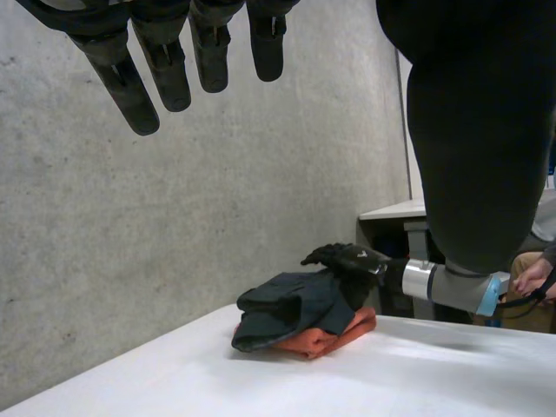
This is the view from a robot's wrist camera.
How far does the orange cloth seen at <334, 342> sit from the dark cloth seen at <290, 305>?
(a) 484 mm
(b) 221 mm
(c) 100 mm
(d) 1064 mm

c

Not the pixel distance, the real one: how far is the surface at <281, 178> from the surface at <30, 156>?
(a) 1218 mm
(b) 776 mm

b

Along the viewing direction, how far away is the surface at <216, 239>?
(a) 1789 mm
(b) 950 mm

b

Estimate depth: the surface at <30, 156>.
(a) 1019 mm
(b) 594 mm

b

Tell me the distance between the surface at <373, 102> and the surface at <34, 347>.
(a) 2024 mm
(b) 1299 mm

a

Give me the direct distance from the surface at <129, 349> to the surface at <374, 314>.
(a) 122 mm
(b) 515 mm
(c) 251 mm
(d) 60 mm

b

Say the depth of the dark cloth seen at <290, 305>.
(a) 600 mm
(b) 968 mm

a

